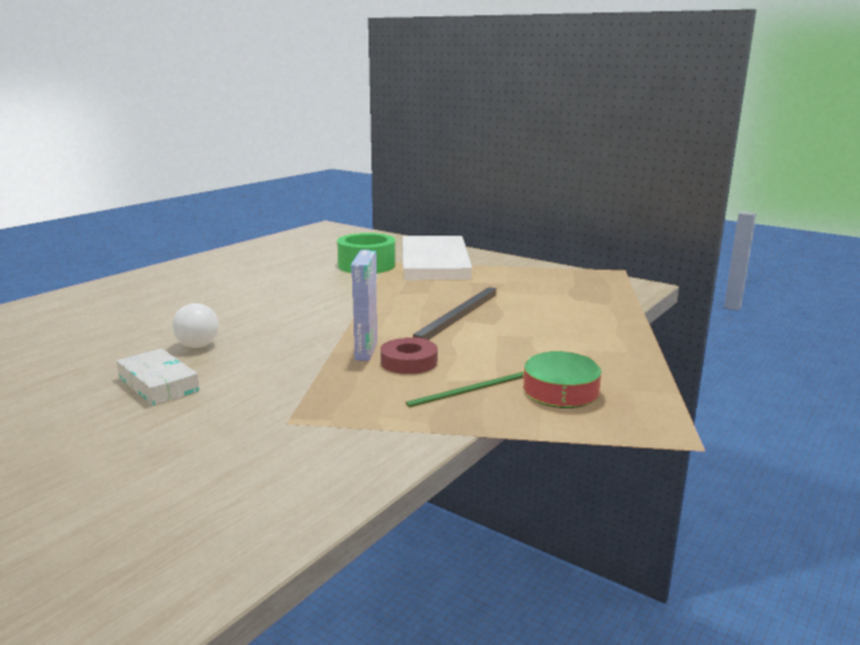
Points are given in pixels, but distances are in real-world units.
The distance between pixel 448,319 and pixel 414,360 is 160 mm.
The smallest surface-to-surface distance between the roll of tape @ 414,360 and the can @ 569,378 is 114 mm.
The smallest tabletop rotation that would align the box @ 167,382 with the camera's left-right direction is 48°.
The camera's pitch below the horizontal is 21°.
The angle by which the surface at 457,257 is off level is 0°.
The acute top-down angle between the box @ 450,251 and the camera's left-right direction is 88°.
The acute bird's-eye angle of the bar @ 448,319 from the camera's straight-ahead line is 29°.
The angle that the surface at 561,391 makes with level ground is 90°.
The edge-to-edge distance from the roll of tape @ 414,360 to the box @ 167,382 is 212 mm.
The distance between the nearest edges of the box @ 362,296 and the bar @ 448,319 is 46 mm.
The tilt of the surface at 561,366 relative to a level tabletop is 0°.
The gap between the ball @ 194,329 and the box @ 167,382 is 37 mm.
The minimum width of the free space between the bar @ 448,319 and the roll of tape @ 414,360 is 24 mm.
